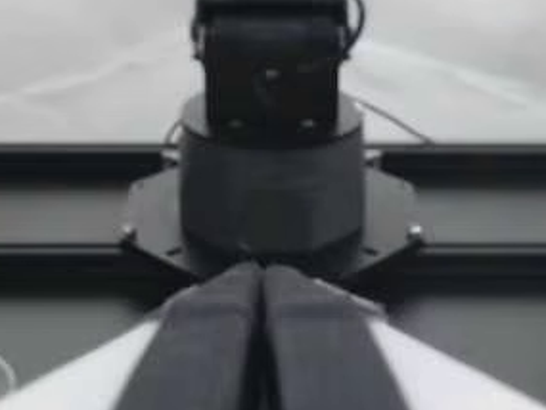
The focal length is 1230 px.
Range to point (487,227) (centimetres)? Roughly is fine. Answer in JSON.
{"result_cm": 84}
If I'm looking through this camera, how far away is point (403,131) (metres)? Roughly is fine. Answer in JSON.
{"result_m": 1.01}
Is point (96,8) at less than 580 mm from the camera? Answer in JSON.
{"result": false}
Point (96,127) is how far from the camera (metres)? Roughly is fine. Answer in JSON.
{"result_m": 1.04}
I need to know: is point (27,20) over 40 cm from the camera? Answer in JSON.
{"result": true}
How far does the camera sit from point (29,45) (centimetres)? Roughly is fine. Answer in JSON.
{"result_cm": 101}
